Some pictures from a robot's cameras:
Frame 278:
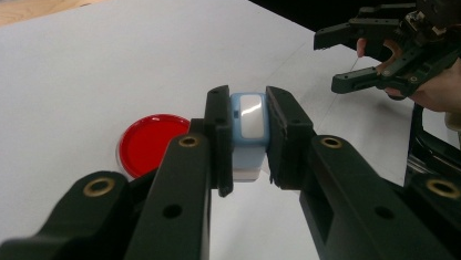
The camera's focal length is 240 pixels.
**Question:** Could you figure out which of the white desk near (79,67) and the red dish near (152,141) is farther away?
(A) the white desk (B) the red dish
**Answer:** A

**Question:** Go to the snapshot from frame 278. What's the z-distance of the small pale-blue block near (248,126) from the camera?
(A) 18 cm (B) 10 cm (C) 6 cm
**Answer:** B

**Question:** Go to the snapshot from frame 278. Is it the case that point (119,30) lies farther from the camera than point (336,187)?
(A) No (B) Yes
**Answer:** B

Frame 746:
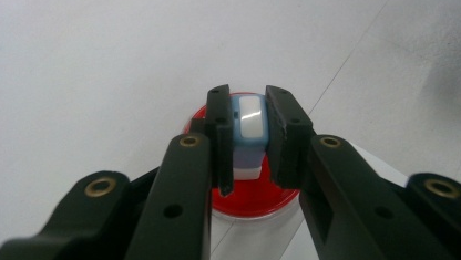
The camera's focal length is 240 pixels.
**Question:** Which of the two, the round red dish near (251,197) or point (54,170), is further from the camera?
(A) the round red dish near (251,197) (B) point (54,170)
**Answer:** B

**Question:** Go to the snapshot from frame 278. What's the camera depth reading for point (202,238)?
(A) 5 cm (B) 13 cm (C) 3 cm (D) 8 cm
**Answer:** A

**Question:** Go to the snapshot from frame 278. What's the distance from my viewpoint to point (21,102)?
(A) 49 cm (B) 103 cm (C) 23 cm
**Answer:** C

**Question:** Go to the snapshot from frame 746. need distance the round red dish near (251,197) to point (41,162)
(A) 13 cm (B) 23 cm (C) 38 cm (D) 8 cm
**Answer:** A

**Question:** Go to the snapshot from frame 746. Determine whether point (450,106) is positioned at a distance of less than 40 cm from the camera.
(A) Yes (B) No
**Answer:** A

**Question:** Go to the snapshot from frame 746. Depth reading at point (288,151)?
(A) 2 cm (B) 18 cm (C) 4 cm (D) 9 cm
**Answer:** D

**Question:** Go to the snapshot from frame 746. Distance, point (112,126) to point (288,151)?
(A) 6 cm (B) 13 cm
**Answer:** B

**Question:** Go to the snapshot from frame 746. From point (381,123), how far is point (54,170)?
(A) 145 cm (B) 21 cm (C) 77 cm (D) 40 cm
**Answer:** B

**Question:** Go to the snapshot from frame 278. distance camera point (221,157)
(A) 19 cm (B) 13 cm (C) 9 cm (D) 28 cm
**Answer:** C

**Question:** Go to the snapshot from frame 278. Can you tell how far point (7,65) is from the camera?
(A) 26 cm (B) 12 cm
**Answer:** A

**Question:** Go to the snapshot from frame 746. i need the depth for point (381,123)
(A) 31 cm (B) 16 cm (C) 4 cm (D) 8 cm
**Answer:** B

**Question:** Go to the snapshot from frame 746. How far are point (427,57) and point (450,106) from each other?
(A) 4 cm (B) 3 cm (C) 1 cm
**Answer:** A

